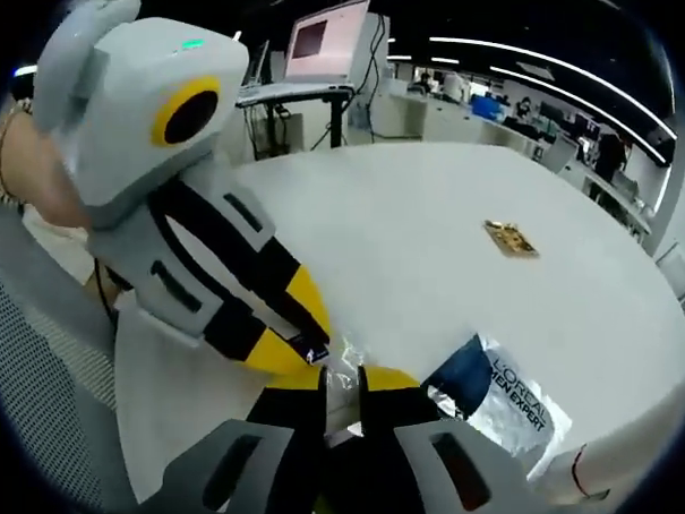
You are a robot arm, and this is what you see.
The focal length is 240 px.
Operator: Find the distance between point (x=434, y=118) and the camera. In centimeters, please.
Robot: 231.1 cm
Operator: Find the distance between point (x=347, y=53) and the camera. In centimeters, please.
Robot: 39.5 cm
Operator: Find the distance between point (x=344, y=399) and the camera. In centimeters, please.
Robot: 11.9 cm
